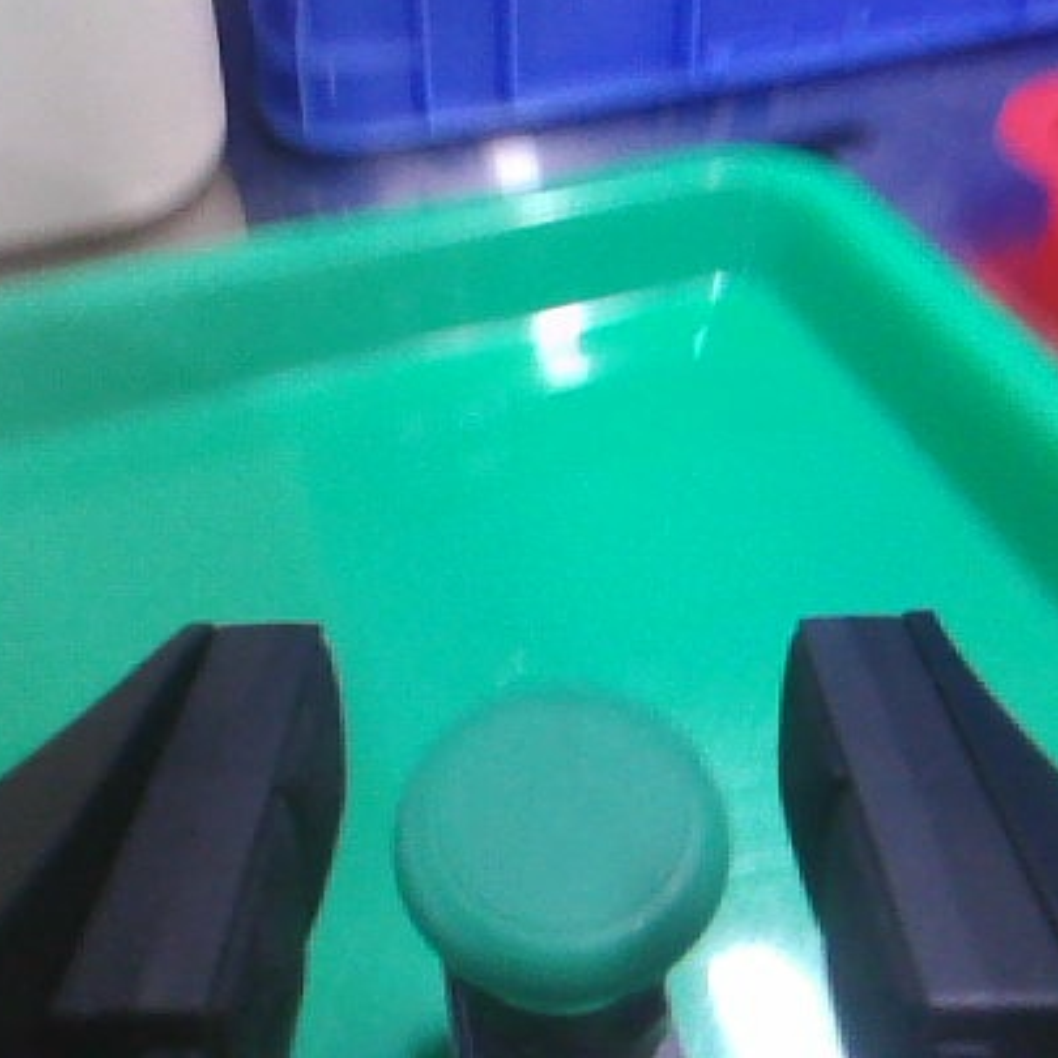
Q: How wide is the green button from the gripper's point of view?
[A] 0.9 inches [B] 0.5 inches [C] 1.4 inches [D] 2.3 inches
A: C
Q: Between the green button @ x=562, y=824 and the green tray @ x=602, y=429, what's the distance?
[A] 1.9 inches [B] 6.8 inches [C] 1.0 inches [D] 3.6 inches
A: B
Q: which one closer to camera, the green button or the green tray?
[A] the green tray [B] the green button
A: B
